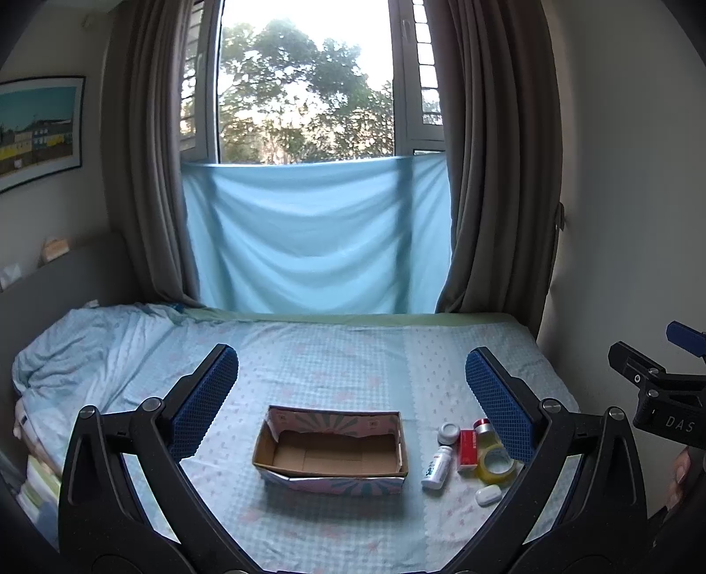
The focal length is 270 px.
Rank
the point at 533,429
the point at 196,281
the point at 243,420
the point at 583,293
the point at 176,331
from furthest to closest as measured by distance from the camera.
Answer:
the point at 196,281 > the point at 176,331 > the point at 583,293 > the point at 243,420 > the point at 533,429

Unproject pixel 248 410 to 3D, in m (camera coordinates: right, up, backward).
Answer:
(-0.298, -0.399, -0.659)

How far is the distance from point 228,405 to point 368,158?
1.080 m

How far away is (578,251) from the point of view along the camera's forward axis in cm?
76.4

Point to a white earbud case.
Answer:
(487, 495)

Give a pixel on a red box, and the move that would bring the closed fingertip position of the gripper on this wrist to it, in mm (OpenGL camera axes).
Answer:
(468, 450), offset (267, -382, -356)

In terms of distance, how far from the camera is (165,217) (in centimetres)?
99.7

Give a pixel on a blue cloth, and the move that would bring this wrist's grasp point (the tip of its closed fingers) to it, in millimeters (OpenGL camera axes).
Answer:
[308,238], offset (-205, 182, -1090)

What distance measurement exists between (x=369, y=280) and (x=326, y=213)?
14.39 inches

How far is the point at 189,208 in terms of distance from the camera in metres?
1.185

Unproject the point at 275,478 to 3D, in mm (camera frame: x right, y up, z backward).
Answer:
(-165, -440, -432)

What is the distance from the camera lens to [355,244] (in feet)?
3.999

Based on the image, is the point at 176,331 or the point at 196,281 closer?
the point at 176,331

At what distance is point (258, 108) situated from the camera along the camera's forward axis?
41.16 inches

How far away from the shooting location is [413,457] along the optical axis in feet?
1.733

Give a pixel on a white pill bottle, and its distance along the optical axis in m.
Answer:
(436, 467), 0.458 m

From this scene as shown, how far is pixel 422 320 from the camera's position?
1039mm

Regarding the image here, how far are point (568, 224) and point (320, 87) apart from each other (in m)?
1.188

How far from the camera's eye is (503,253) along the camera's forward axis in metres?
0.970

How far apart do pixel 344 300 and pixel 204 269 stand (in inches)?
30.83

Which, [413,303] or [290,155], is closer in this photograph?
[290,155]

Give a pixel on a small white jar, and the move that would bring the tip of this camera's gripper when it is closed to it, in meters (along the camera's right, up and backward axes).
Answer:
(449, 433), offset (0.230, -0.354, -0.406)

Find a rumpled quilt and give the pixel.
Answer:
(87,349)
